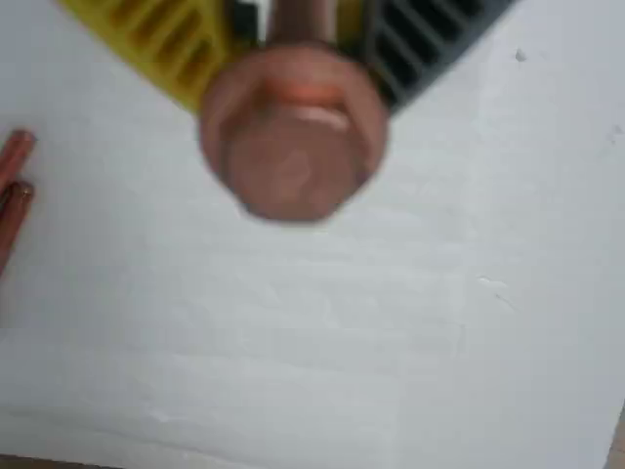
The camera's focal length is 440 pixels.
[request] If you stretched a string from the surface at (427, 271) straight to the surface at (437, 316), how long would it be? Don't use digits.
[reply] Three centimetres
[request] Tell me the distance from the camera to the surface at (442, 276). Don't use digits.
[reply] Twenty-nine centimetres
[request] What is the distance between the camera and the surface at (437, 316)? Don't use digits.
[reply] Twenty-nine centimetres
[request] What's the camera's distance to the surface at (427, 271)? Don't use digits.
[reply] Twenty-nine centimetres
